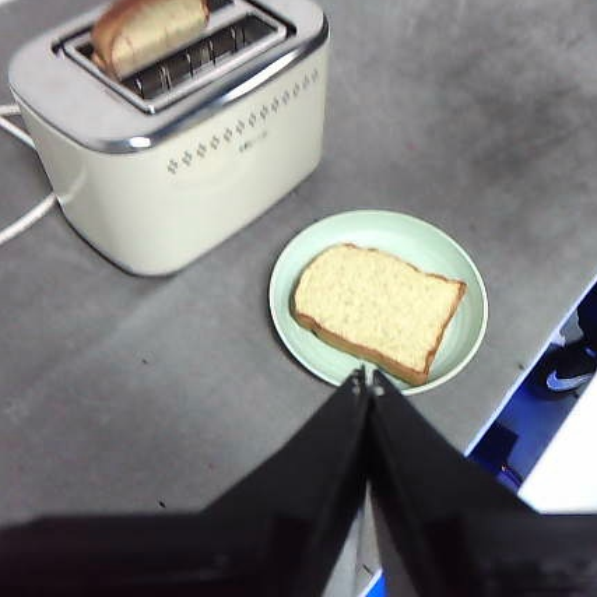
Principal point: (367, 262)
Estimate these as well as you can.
> Compute the position of the bread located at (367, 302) relative to the camera in centimeters. Axis convention: x right, y down, z forward.
0.0, 3.7, 58.3
> how far is the toaster from the camera along each axis (x right, y down, z forward)? give three numbers in centimeters.
-14.7, -7.7, 46.5
